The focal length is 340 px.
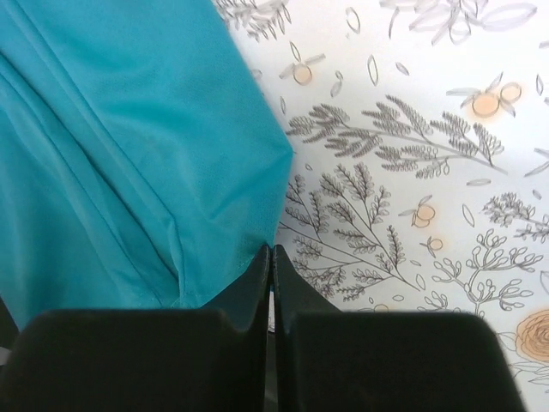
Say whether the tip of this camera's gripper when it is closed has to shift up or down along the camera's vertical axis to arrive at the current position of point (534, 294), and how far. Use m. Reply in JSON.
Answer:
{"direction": "down", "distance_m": 0.028}

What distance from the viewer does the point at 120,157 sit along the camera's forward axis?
0.657 feet

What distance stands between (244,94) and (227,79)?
0.012 m

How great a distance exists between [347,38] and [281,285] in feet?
0.416

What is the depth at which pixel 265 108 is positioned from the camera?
17.9 centimetres

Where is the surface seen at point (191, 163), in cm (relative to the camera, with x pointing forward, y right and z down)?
(19.0, -4.7, -2.6)

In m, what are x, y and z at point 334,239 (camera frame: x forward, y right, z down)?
(0.201, 0.035, 0.017)

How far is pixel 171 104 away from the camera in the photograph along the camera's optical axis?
0.608ft

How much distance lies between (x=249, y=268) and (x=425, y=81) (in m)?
0.124

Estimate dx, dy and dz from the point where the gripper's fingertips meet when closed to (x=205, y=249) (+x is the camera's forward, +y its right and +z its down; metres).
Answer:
(0.053, -0.040, 0.005)

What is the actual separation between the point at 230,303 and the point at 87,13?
184mm

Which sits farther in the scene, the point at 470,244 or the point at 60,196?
the point at 60,196

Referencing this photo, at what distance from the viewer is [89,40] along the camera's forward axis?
0.606ft

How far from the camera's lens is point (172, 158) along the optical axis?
192 millimetres

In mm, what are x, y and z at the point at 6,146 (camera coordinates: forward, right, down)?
(208, -167, -40)

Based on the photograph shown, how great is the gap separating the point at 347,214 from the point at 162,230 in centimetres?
11.3

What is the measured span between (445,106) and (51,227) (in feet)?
0.815

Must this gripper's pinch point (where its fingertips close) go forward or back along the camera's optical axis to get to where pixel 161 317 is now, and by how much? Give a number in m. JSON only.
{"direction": "back", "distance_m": 0.116}

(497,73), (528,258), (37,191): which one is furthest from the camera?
(37,191)

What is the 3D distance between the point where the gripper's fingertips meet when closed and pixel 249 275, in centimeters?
4.3

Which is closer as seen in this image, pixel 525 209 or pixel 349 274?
pixel 525 209

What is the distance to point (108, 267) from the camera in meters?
0.221

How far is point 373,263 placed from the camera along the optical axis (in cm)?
20.1

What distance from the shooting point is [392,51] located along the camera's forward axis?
0.521 feet

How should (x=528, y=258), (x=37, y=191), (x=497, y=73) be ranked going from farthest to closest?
1. (x=37, y=191)
2. (x=528, y=258)
3. (x=497, y=73)

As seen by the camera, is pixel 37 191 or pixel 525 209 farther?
pixel 37 191

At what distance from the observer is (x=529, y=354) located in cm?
20.0
